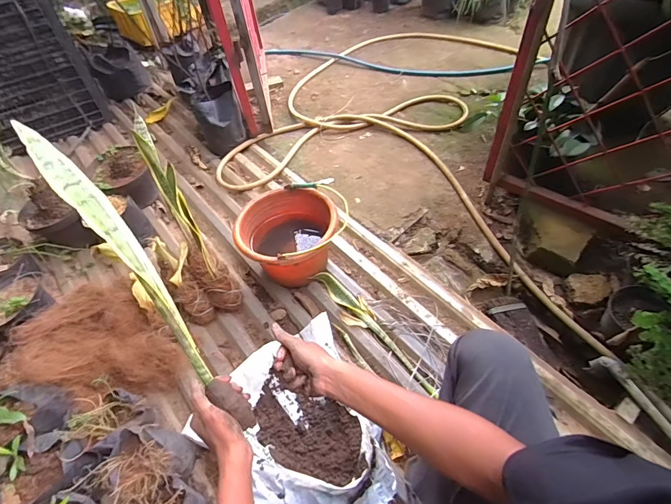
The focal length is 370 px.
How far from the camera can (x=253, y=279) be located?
1.154 metres

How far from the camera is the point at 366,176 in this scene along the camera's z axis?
141.2 cm

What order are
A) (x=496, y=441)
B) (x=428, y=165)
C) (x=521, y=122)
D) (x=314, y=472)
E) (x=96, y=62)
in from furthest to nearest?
1. (x=96, y=62)
2. (x=428, y=165)
3. (x=521, y=122)
4. (x=314, y=472)
5. (x=496, y=441)

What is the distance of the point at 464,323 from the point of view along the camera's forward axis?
974 millimetres

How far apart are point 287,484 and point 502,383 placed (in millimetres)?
489

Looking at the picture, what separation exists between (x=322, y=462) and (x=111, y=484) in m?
0.416

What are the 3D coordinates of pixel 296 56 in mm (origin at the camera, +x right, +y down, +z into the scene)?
(-223, -1109, 2116)

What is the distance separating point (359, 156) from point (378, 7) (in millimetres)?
1623

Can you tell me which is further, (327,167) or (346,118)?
(346,118)

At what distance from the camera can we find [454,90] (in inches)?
69.29

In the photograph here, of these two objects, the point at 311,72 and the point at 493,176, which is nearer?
the point at 493,176

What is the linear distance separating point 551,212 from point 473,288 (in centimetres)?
34.4

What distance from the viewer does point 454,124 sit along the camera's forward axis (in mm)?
1531

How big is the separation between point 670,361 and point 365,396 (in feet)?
2.177

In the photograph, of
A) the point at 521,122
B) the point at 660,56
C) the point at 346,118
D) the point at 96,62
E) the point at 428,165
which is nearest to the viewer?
the point at 660,56

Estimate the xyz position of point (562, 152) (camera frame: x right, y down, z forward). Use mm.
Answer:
(630, -275, 1033)

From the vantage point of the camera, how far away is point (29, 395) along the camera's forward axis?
83.9cm

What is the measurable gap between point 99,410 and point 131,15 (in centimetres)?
224.6

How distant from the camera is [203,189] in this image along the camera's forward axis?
55.65 inches

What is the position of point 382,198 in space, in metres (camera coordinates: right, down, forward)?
(0.163, -0.183, 1.287)

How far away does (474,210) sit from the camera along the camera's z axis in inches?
47.38

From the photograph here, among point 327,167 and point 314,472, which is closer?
point 314,472

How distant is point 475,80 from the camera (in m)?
1.777
